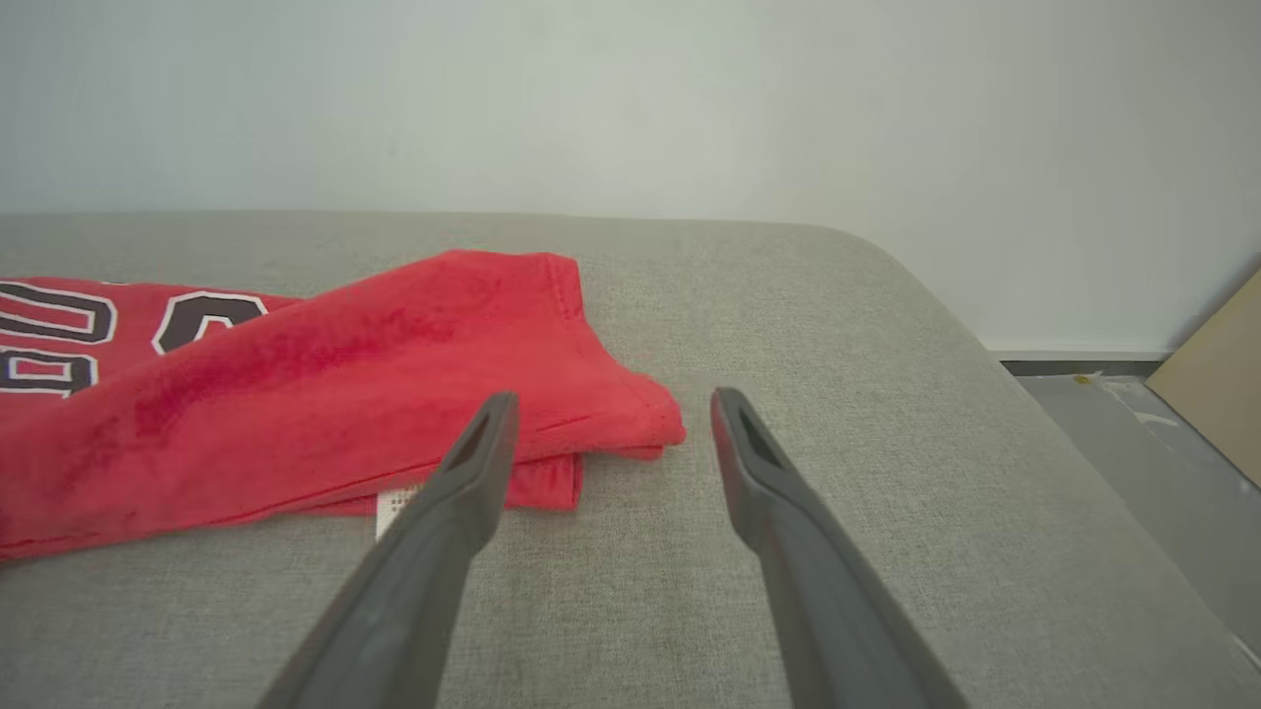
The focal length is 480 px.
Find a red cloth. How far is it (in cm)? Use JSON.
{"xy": [291, 417], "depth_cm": 18.5}
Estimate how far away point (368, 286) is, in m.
0.222
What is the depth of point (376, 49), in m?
0.460
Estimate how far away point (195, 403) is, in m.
0.181
